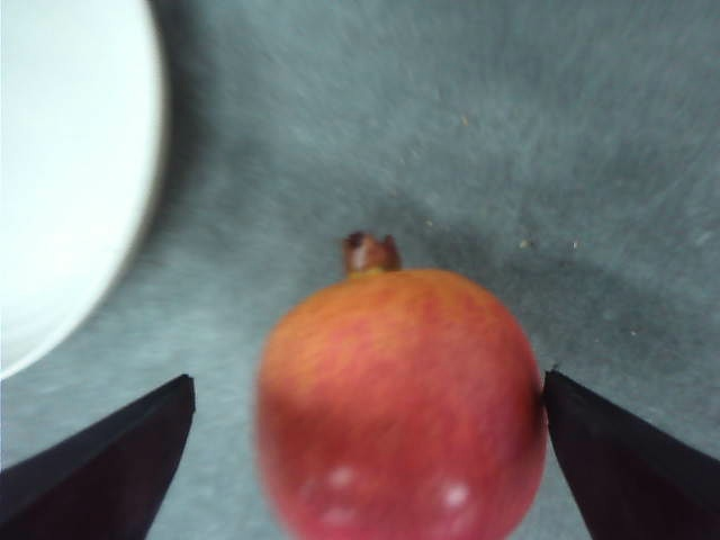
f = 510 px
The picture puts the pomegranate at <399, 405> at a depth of 0.103 metres.
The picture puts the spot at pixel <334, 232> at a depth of 0.177 metres.
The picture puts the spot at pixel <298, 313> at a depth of 0.126 metres.
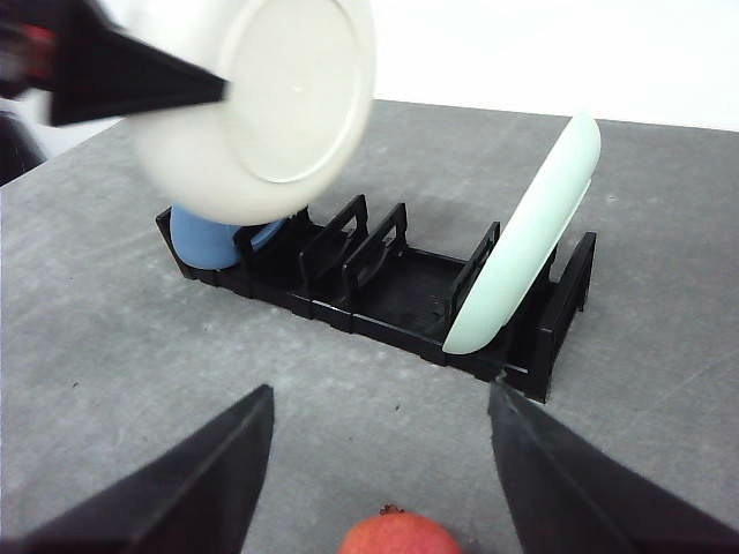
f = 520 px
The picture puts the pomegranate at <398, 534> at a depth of 0.272 metres.
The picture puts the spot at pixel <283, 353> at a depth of 0.466 metres.
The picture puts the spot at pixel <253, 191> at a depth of 0.330 metres.
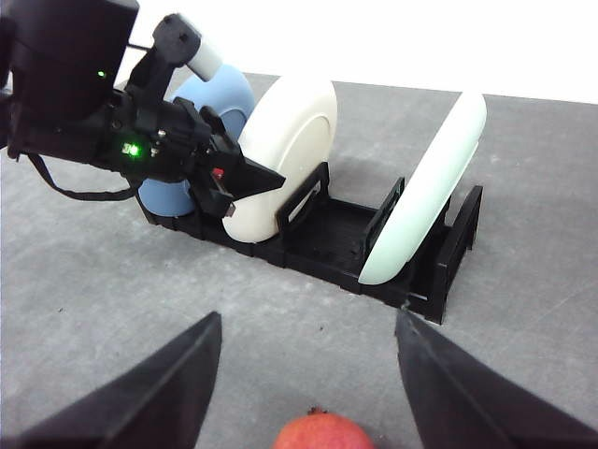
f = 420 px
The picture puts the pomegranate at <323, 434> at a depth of 0.269 metres.
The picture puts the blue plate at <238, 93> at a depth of 0.457 metres.
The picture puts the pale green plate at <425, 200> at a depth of 0.298 metres.
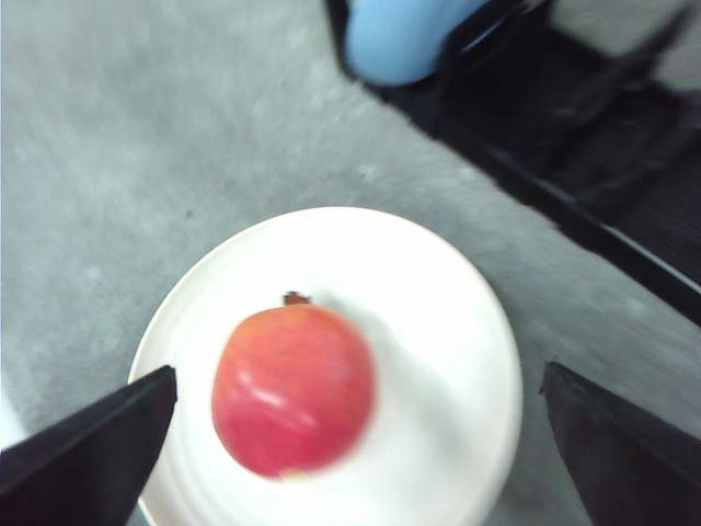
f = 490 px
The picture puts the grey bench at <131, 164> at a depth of 0.368 metres.
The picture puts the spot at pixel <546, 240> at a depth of 0.289 metres.
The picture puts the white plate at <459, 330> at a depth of 0.258 metres.
